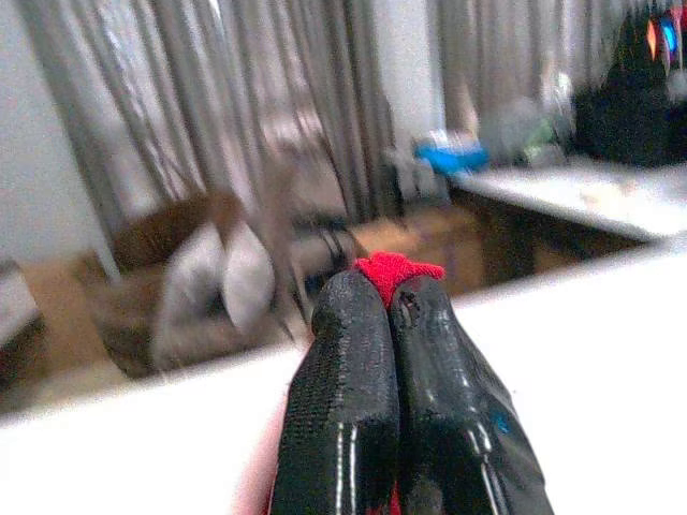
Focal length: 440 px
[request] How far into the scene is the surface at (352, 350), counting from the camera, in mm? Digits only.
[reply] 67
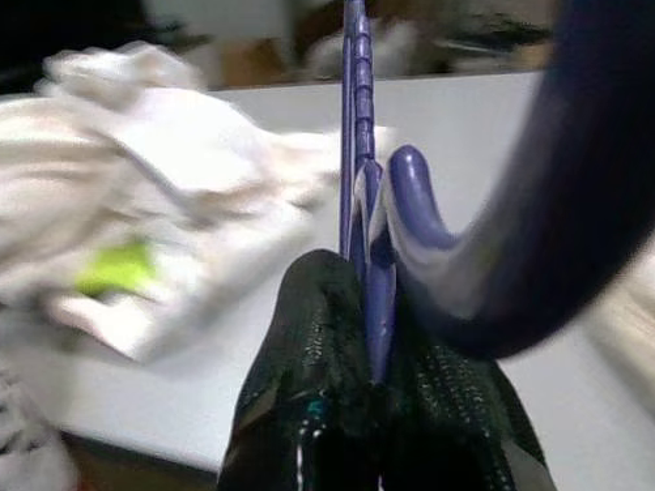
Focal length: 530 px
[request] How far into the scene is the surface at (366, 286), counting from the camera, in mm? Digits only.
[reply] 77
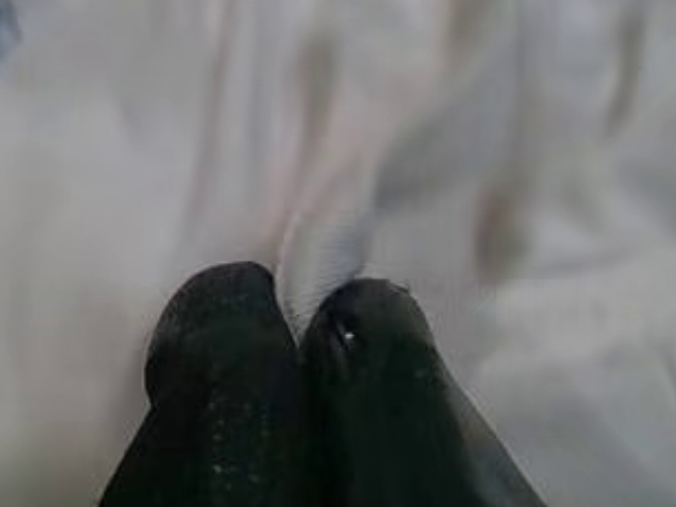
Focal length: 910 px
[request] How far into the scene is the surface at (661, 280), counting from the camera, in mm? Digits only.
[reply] 121
